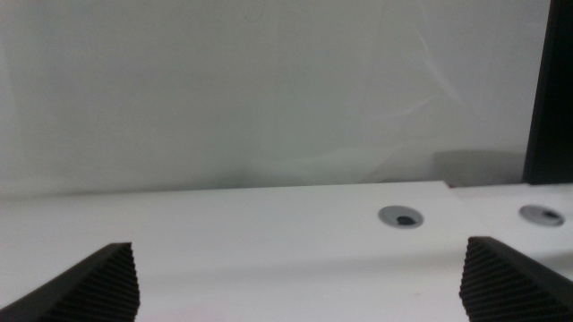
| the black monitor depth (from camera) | 40.9 centimetres. |
